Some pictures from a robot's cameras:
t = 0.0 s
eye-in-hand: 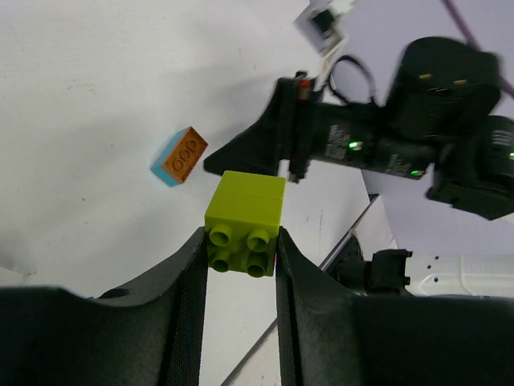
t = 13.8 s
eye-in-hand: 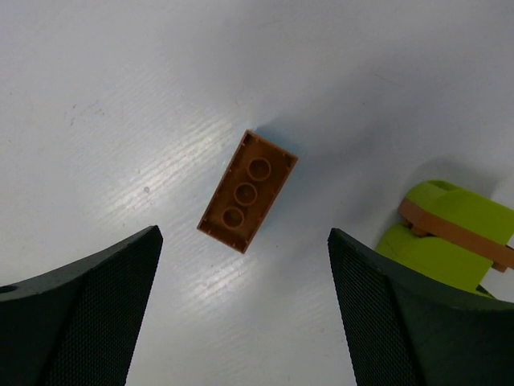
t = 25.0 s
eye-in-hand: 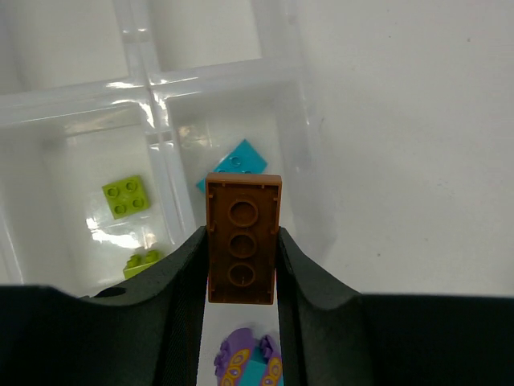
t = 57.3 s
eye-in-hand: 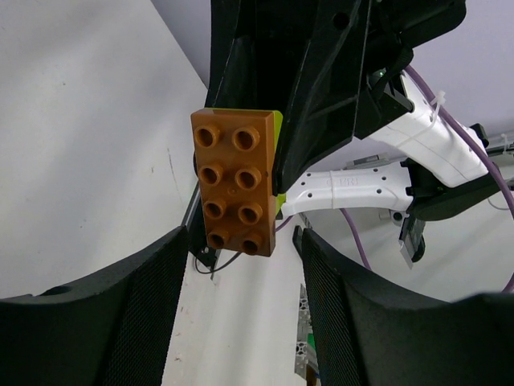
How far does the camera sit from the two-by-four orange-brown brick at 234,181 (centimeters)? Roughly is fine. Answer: Depth: 13cm.
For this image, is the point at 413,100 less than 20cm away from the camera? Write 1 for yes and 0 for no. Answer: 0
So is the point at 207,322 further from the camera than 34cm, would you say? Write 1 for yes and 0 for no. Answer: 1
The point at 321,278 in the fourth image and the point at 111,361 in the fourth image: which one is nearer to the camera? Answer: The point at 111,361 in the fourth image, I think.
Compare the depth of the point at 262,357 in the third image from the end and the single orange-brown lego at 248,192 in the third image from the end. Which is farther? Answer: Looks like the point at 262,357 in the third image from the end.
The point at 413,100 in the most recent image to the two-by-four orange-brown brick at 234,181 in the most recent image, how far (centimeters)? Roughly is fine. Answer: Around 26cm.
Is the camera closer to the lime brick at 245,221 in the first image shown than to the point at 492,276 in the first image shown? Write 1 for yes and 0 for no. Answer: 1
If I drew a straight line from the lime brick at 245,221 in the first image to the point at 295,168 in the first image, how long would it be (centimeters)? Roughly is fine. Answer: Close to 17cm.
